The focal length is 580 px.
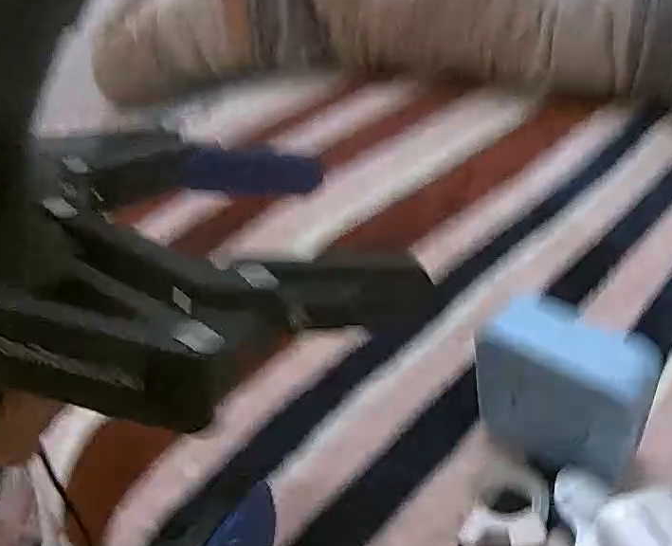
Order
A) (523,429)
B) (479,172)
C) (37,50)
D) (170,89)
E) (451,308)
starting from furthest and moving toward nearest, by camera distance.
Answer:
1. (170,89)
2. (479,172)
3. (451,308)
4. (523,429)
5. (37,50)

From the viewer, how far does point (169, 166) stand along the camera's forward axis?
0.192 meters

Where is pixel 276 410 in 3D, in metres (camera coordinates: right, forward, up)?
(-0.037, 0.334, -0.079)

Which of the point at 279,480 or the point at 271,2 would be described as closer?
the point at 279,480

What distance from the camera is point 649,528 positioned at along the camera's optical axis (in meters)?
0.186

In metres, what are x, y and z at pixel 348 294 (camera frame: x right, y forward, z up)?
(0.003, 0.132, -0.005)

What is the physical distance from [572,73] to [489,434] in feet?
1.475

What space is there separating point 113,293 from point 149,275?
0.010 metres

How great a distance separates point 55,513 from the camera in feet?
1.020

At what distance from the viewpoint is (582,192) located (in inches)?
17.55

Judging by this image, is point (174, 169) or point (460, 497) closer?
point (174, 169)

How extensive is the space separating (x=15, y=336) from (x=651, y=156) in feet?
1.721

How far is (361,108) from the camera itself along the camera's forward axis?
67.7 cm

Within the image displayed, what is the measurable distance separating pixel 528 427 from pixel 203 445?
18.6 centimetres

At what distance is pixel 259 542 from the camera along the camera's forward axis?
0.349ft

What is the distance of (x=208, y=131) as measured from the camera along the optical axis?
0.743 m

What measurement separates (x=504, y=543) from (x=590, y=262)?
0.220 metres

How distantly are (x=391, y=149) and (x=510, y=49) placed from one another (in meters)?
0.181

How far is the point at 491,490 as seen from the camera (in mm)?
256

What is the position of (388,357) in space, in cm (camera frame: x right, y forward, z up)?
(3.1, 34.6, -5.0)

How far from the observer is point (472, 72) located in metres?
0.664

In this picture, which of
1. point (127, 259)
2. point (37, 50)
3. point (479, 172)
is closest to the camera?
point (127, 259)
